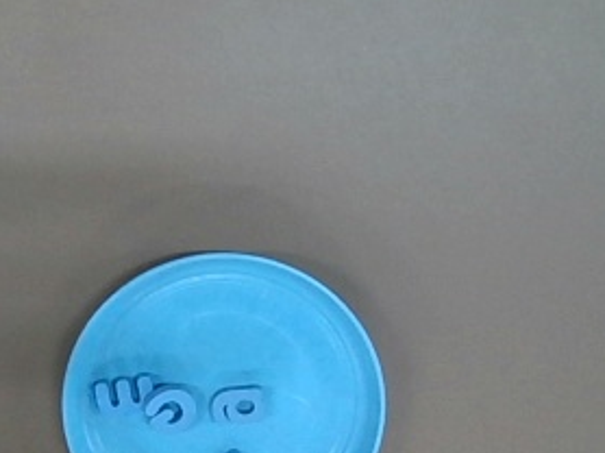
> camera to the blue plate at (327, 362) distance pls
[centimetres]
The blue plate at (327, 362) sits about 52.5 cm away.
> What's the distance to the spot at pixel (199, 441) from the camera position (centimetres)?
52.5 cm.
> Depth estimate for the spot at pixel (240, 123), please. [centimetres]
Estimated at 50.7 cm.
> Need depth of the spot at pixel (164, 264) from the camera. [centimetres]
Maybe 48.7 cm.
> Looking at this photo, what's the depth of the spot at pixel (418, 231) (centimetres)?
52.5 cm.
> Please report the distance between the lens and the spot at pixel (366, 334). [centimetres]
Close to 53.0 cm.
